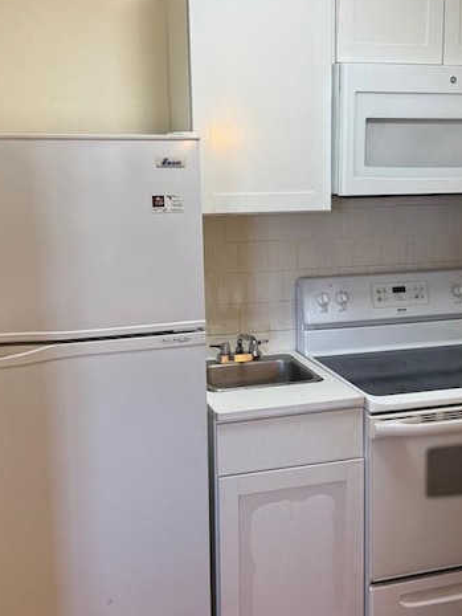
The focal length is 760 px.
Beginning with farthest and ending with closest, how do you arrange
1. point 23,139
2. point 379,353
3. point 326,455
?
1. point 379,353
2. point 326,455
3. point 23,139

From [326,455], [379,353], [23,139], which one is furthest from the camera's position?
[379,353]

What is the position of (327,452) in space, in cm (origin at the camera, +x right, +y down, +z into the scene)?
(29, 42, 224)

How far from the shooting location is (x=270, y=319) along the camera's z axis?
108 inches

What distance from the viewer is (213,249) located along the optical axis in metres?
2.65

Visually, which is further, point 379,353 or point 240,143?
point 379,353

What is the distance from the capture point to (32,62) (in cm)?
241

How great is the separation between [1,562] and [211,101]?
1378 mm

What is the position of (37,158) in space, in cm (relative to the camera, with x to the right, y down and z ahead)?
(-47, -37, 189)

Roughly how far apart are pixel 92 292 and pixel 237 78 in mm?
782

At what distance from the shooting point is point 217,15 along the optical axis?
220cm

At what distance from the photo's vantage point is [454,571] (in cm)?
234

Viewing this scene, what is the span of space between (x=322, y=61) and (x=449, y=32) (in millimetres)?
451

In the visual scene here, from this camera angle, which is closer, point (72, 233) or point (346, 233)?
point (72, 233)

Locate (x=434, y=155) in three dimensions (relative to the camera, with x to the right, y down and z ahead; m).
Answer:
(0.66, -0.49, 2.42)

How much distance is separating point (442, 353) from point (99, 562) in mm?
1401

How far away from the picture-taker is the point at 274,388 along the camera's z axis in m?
2.32

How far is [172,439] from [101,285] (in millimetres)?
459

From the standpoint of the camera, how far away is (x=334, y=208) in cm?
275

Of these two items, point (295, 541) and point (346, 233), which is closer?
point (295, 541)

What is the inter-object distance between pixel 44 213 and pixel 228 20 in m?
0.81

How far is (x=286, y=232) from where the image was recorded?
2.72m

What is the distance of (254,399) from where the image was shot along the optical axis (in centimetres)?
223
